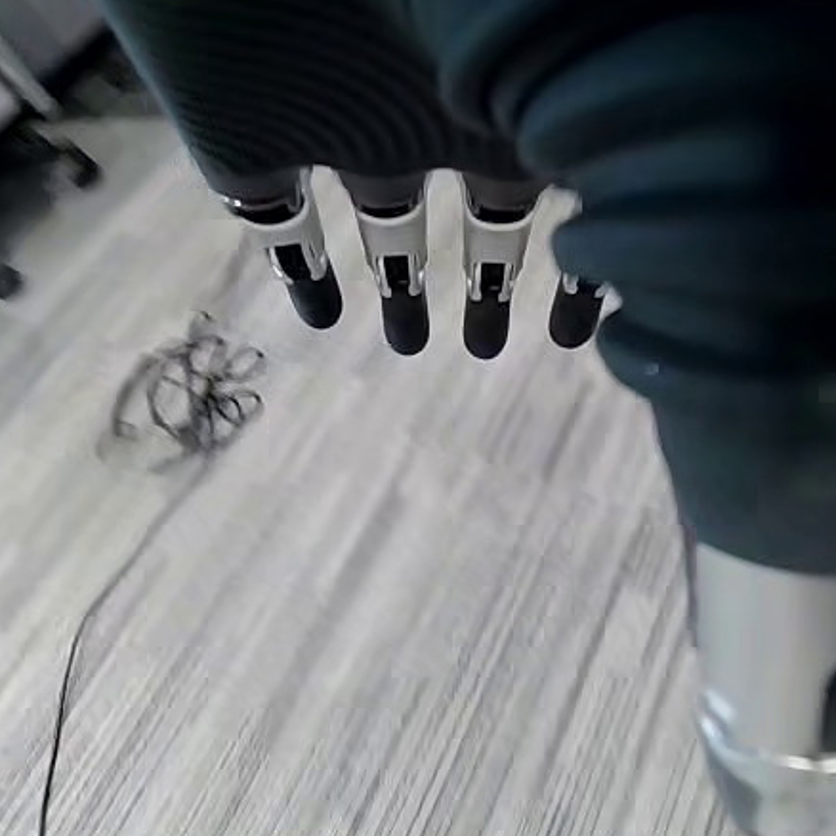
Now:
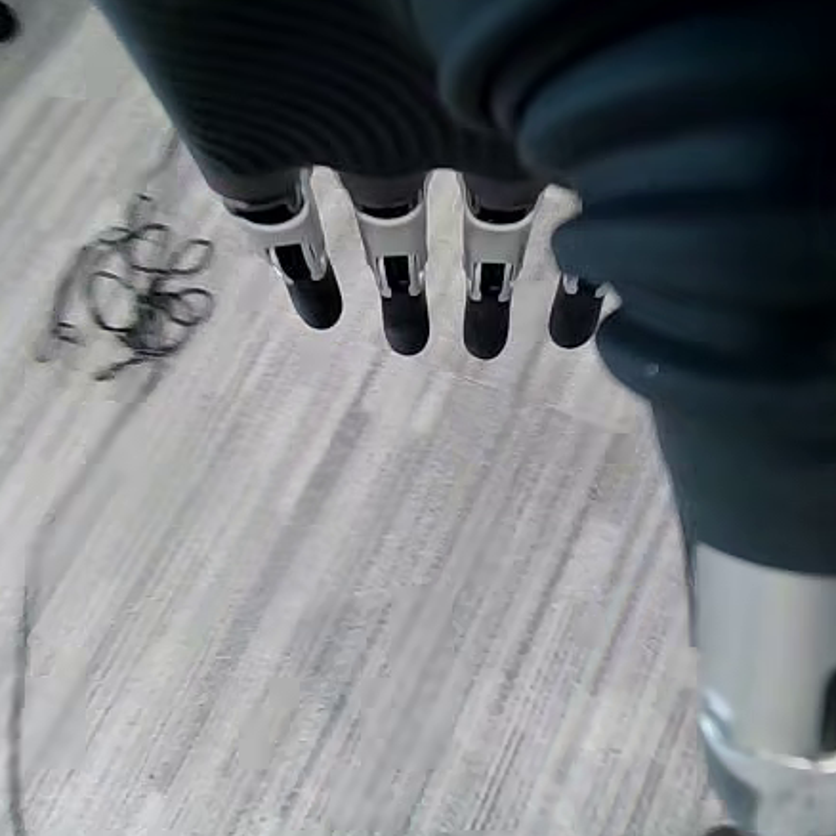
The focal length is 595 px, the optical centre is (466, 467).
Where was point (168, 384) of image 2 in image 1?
[217, 475]
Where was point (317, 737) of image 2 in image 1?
[351, 823]
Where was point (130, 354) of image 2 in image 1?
[183, 449]
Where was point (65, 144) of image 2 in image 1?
[135, 272]
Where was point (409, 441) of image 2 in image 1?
[443, 522]
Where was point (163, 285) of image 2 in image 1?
[217, 388]
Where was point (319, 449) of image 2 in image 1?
[357, 531]
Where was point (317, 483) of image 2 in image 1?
[355, 563]
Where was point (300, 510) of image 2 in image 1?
[338, 590]
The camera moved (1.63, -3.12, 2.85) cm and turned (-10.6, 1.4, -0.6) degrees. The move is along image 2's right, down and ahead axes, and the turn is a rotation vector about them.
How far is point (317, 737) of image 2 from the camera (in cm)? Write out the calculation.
In image 1: (351, 823)
Lens distortion: small
With the camera's turn undone = (351, 823) rotated by (10.6, -1.4, 0.6) degrees = (343, 687)
Disparity in y = 687 - 737 = -50 px
Pixels from centre = 687 - 467 = 220 px
Depth = (focal length * move down - pixels from centre * move ahead) / disparity = (595 * (-3.12) - 220 * 2.85) / (-50) = (-1856.4 - 627) / (-50) = -2483.4 / (-50) = 49.7 cm
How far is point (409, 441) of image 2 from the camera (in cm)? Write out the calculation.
In image 1: (443, 522)
Lens distortion: small
With the camera's turn undone = (443, 522) rotated by (10.6, -1.4, 0.6) degrees = (428, 411)
Disparity in y = 411 - 441 = -30 px
Pixels from centre = 411 - 467 = -56 px
Depth = (focal length * move down - pixels from centre * move ahead) / disparity = (595 * (-3.12) - (-56) * 2.85) / (-30) = (-1856.4 - (-159.6)) / (-30) = -1696.8 / (-30) = 56.6 cm
